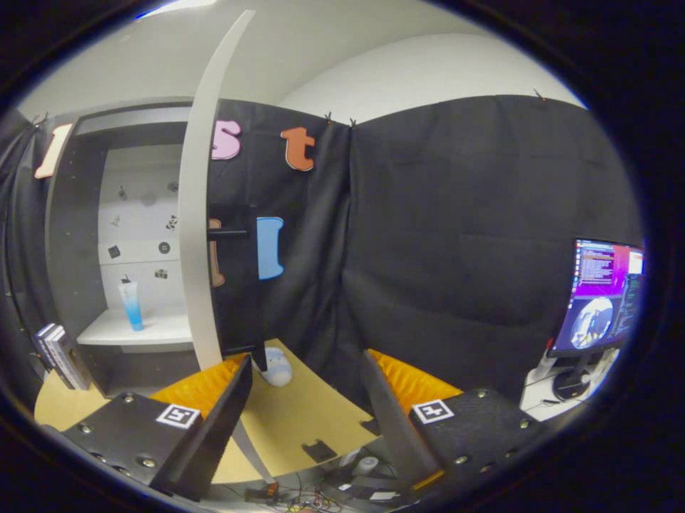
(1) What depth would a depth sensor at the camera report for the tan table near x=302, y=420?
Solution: 40.1 cm.
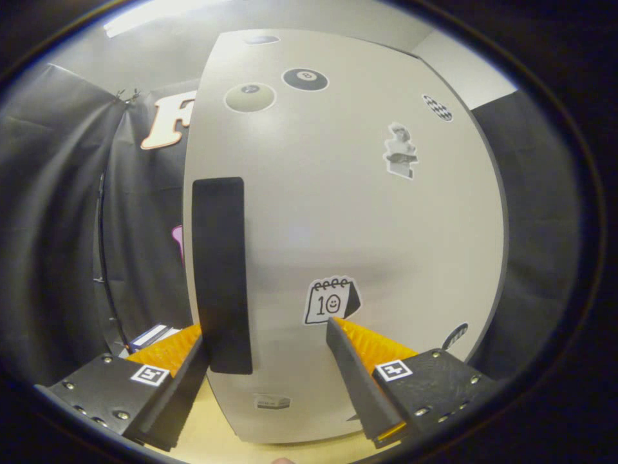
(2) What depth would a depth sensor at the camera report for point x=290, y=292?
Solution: 13.9 cm.
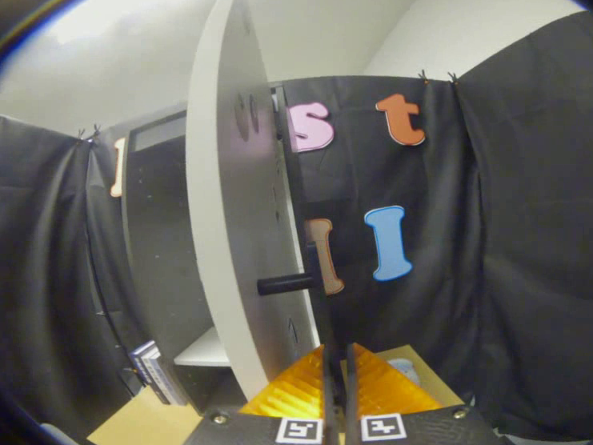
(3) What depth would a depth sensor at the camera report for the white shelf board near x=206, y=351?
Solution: 53.3 cm.
